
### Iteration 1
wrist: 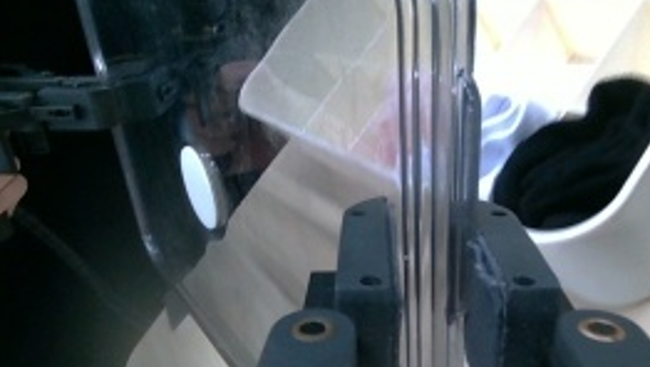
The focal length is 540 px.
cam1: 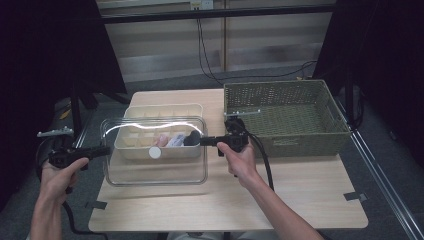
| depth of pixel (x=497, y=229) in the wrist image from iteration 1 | 9 cm |
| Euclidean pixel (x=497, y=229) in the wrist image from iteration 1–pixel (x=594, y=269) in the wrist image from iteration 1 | 11 cm |

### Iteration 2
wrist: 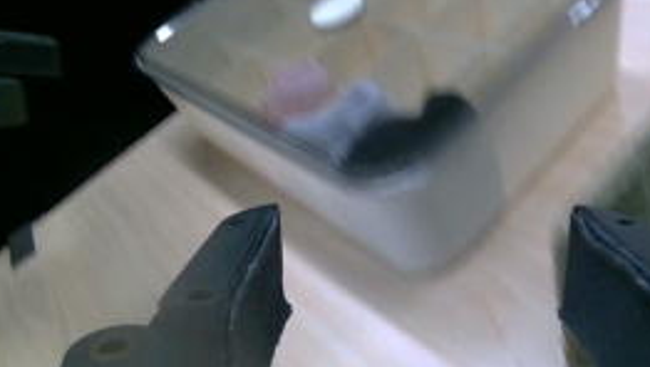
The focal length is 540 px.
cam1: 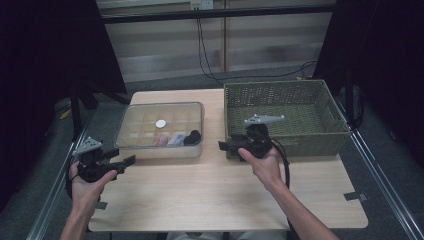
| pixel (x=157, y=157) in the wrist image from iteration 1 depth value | 32 cm |
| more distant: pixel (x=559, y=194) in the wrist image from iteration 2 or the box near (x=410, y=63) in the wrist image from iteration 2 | the box near (x=410, y=63) in the wrist image from iteration 2 |
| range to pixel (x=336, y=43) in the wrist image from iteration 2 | 39 cm |
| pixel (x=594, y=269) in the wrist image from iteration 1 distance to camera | 18 cm |
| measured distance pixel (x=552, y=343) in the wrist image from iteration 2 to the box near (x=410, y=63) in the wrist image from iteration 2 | 20 cm |
